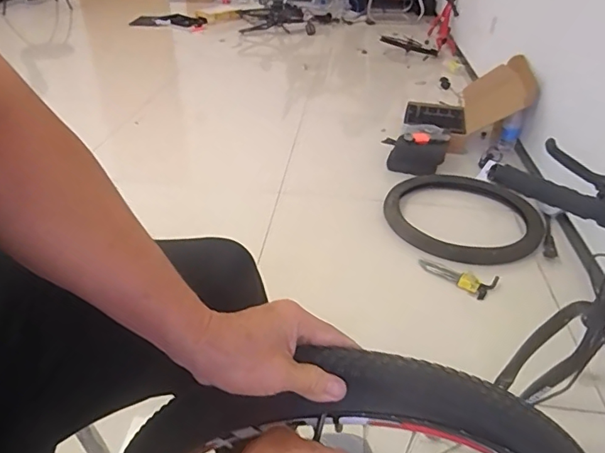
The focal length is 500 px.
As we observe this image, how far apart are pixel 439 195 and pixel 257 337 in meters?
1.511

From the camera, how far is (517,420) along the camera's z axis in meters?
0.416

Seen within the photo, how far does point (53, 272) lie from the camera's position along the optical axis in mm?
364

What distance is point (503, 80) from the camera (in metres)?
2.092

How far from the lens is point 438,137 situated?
1865 millimetres

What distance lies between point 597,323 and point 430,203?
3.366ft

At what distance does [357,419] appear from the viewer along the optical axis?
42.7cm

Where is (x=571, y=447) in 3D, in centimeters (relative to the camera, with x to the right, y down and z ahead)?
(23.8, 19.5, 44.4)

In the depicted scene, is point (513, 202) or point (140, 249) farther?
point (513, 202)

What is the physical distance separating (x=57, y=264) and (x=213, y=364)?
0.452 feet

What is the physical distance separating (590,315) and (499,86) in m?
1.535

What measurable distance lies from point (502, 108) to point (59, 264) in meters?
1.931

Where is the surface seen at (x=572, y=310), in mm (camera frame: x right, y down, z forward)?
(441, 138, 822)

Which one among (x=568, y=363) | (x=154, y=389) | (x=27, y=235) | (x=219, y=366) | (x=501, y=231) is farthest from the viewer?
(x=501, y=231)

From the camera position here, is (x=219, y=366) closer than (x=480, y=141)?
Yes

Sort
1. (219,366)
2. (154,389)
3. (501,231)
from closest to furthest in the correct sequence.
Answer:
1. (219,366)
2. (154,389)
3. (501,231)

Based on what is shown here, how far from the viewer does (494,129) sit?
7.281 feet

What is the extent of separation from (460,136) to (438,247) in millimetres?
739

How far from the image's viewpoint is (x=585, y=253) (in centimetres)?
143.0

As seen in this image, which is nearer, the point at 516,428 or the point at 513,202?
the point at 516,428

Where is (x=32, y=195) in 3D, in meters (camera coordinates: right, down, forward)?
(-0.186, -0.021, 0.337)

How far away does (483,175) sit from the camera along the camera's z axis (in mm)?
1825

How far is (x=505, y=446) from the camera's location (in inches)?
16.99
